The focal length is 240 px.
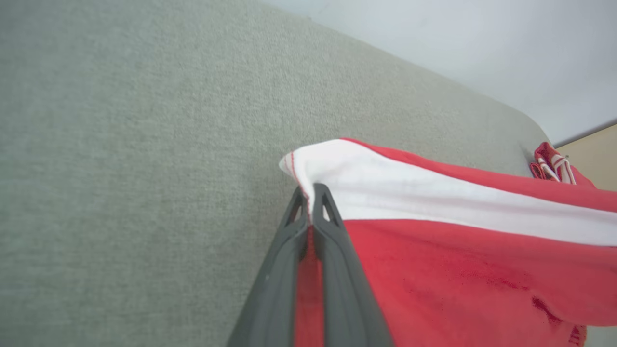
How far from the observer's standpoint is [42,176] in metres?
0.097

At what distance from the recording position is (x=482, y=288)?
0.533 ft

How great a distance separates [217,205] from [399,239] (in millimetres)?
114

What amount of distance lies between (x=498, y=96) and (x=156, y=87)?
2.736ft

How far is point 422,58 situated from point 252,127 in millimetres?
508

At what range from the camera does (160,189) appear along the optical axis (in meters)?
0.114

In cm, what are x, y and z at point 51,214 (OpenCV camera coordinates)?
(-10.6, 2.0, 9.3)

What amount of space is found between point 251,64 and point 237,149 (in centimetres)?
7.4

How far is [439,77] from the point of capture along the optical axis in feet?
1.138

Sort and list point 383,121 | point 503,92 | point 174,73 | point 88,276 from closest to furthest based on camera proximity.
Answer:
1. point 88,276
2. point 174,73
3. point 383,121
4. point 503,92

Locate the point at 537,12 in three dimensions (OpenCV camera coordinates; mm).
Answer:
(449, -297, 426)

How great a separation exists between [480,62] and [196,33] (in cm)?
62.7

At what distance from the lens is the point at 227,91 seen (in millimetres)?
154

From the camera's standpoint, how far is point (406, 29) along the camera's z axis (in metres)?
0.446

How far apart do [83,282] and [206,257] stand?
4.6 cm

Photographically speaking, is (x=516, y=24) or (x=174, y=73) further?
(x=516, y=24)

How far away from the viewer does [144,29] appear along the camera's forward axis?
0.497 feet

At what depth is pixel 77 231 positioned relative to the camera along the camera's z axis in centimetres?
9.5

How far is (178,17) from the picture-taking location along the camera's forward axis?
17.0 centimetres

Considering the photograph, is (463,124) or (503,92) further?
(503,92)

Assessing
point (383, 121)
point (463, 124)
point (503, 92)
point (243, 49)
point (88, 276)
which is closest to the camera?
point (88, 276)

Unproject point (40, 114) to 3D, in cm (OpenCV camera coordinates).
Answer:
(-12.5, -2.4, 10.5)

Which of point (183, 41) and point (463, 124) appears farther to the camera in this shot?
point (463, 124)
